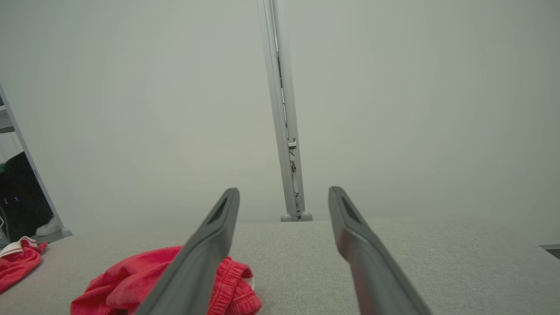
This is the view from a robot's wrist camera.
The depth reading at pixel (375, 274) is 64 mm.
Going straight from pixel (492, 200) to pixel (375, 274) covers 862 mm.
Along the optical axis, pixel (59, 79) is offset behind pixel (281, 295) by 451 mm.
